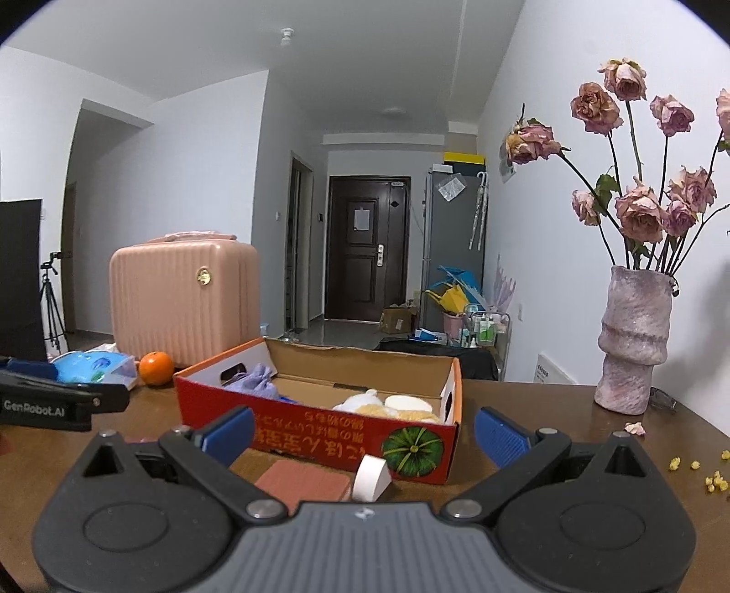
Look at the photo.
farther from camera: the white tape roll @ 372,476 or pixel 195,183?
pixel 195,183

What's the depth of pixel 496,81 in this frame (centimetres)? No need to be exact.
205 cm

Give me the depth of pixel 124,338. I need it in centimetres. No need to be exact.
55 cm

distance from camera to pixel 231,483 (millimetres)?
63 mm

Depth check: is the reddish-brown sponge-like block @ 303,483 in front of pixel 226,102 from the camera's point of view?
yes

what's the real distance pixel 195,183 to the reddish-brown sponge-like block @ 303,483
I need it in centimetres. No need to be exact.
315 cm

